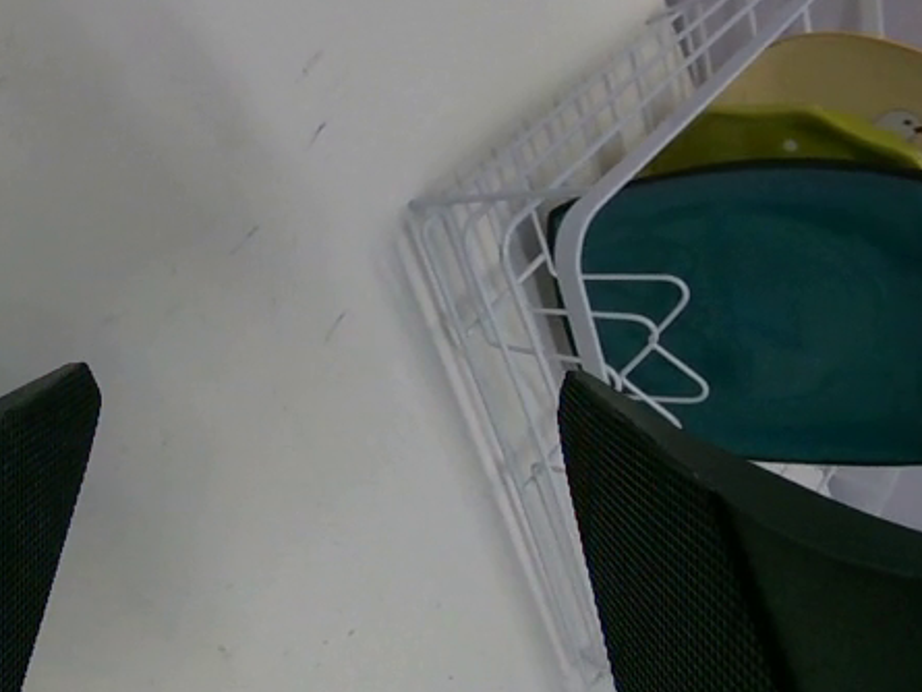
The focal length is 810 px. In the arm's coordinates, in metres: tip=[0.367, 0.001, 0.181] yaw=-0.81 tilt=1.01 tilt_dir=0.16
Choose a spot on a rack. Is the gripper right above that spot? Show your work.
Rack: pixel (479, 228)
Spot straight below the gripper: (11, 293)
Error right in the image ~ 0.236 m
Error up in the image ~ 0.017 m
Image right, in the arm's axes = (cos(yaw), sin(yaw)) = (cos(-0.81), sin(-0.81)) = (0.689, -0.724)
Image up, in the arm's axes = (-sin(yaw), cos(yaw)) = (0.724, 0.689)
Move = error right * image right + error up * image up = 0.236 * (0.689, -0.724) + 0.017 * (0.724, 0.689) = (0.175, -0.159) m
Target = tip + move = (0.367, 0.001) + (0.175, -0.159) = (0.542, -0.158) m
Distance to move = sqrt(0.175**2 + (-0.159)**2) = 0.236 m
Lined up (within 0.02 m)? 0.236 >= 0.02, so no
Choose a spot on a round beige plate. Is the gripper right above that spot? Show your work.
Round beige plate: pixel (881, 81)
Spot straight below the gripper: (11, 293)
Error right in the image ~ 0.392 m
Error up in the image ~ 0.096 m
Image right, in the arm's axes = (cos(yaw), sin(yaw)) = (cos(-0.81), sin(-0.81)) = (0.689, -0.724)
Image up, in the arm's axes = (-sin(yaw), cos(yaw)) = (0.724, 0.689)
Move = error right * image right + error up * image up = 0.392 * (0.689, -0.724) + 0.096 * (0.724, 0.689) = (0.340, -0.218) m
Target = tip + move = (0.367, 0.001) + (0.340, -0.218) = (0.707, -0.217) m
Distance to move = sqrt(0.340**2 + (-0.218)**2) = 0.404 m
Lined up (within 0.02 m)? 0.404 >= 0.02, so no
